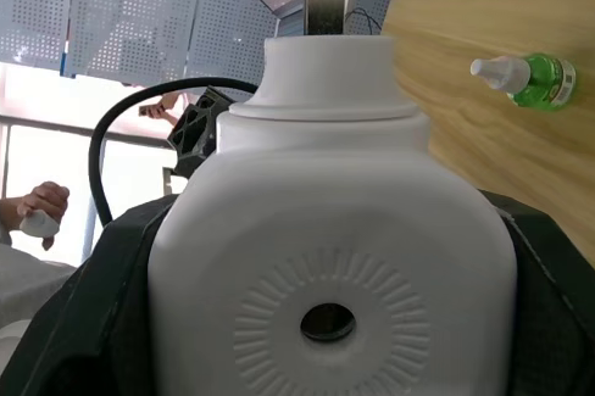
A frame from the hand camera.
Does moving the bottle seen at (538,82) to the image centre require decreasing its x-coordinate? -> yes
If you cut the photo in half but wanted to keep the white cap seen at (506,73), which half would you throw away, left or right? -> left
